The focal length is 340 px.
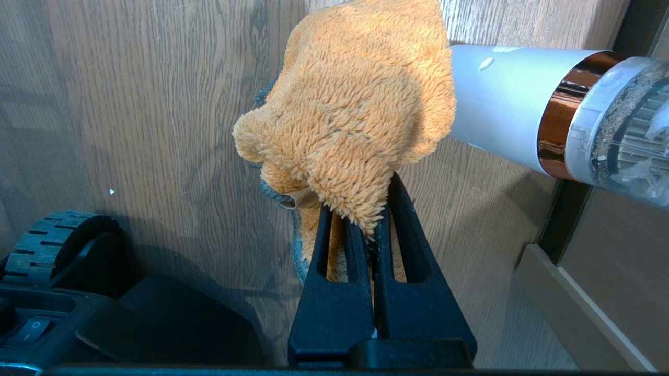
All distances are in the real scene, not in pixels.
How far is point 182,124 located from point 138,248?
202mm

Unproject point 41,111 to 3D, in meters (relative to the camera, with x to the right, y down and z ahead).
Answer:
(-0.356, -0.093, 0.405)

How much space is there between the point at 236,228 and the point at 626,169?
1.341ft

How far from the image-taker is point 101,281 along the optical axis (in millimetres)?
417

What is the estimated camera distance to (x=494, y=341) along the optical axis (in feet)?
1.747

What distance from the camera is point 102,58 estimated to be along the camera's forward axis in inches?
14.85

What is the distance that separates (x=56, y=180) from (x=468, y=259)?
56.6 cm

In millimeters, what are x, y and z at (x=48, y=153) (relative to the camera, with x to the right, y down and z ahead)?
(-365, -44, 426)

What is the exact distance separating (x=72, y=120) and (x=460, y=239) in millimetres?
518

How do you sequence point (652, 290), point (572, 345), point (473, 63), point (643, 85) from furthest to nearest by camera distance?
point (572, 345) → point (652, 290) → point (473, 63) → point (643, 85)

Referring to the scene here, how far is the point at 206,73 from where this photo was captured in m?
0.378

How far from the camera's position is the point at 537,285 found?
0.433 meters

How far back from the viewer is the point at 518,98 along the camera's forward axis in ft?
0.621

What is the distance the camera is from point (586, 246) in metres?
0.366

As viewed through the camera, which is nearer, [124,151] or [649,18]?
[649,18]

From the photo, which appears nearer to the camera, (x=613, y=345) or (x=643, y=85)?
(x=643, y=85)

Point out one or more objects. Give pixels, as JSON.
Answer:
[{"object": "fluffy orange cloth", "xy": [350, 104]}]

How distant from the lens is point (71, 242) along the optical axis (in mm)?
372
